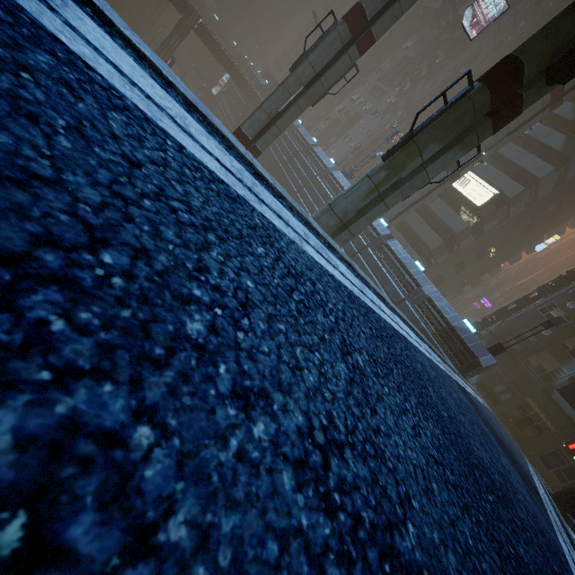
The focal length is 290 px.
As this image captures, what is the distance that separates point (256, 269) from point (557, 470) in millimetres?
33361

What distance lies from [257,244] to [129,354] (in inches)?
34.6

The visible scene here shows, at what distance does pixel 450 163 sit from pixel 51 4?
42.4 ft

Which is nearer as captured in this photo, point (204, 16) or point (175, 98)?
point (175, 98)

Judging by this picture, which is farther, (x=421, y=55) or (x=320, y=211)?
(x=421, y=55)

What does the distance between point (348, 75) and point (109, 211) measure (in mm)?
74753

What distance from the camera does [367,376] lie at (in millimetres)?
1429

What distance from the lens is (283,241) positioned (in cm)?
169

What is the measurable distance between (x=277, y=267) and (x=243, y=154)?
136 cm

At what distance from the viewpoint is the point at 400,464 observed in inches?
42.8

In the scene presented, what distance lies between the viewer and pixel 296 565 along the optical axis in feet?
1.56

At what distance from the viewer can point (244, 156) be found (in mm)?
2256

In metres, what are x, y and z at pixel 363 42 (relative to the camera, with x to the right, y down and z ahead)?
(4.37, -14.09, 16.55)

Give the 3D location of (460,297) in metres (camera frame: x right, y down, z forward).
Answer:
(33.05, 1.97, 54.94)

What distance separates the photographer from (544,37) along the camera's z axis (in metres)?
8.73

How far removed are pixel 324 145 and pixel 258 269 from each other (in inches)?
2535

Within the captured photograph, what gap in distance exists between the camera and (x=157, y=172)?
921 mm

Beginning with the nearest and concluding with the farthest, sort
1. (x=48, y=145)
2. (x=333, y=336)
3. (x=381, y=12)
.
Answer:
(x=48, y=145) < (x=333, y=336) < (x=381, y=12)

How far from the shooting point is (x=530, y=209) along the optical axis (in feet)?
109

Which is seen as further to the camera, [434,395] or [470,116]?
[470,116]

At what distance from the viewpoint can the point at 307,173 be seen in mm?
32906

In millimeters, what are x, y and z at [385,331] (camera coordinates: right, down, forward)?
(962, 426, 2811)

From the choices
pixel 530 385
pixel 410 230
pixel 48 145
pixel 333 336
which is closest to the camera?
pixel 48 145
